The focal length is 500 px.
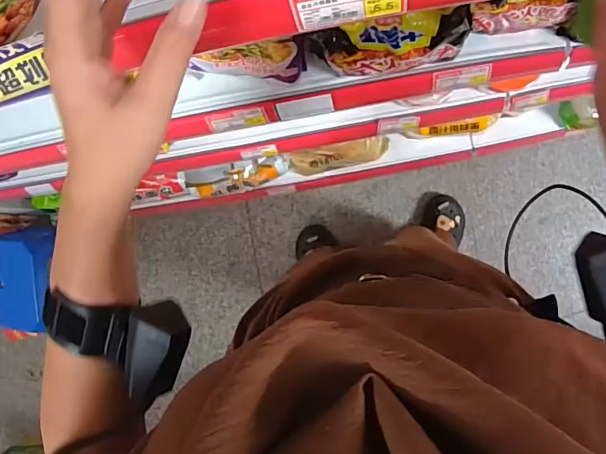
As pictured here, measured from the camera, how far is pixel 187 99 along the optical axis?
0.58m

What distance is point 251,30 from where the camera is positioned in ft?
0.97

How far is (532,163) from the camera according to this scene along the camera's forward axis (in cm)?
124.4

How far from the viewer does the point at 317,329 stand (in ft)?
0.55

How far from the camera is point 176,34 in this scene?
213 mm

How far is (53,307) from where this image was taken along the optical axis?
27.8cm

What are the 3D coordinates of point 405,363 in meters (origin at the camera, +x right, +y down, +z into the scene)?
(0.031, 0.045, 0.154)

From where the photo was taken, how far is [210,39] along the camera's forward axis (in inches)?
11.70

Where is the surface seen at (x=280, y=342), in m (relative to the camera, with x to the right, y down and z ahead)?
(-0.008, 0.040, 0.169)

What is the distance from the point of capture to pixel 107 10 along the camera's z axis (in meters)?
0.25

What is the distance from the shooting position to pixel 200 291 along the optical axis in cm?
135.3
